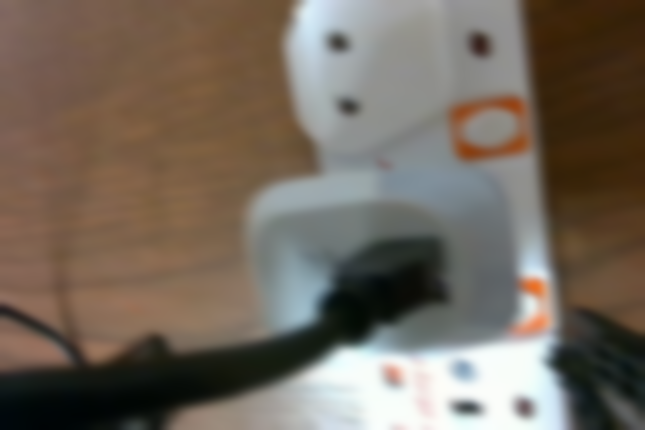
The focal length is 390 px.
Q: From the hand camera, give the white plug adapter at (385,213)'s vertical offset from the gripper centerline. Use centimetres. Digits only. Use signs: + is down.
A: -3.4
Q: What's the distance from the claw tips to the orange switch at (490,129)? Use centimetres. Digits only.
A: 7.1
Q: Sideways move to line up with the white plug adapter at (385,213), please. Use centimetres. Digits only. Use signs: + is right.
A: +0.7
